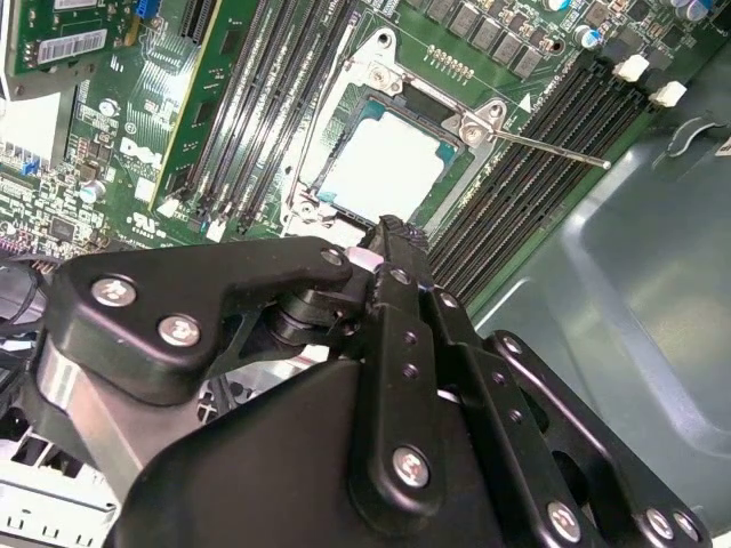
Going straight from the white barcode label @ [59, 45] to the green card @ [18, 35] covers 2 cm.
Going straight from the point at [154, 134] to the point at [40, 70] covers 7 cm.
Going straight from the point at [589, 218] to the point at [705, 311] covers 8 cm.
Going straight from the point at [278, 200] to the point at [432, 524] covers 18 cm.
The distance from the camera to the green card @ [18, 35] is 12 cm.
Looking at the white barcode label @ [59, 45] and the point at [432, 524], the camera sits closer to the point at [432, 524].
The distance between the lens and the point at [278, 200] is 22 cm.
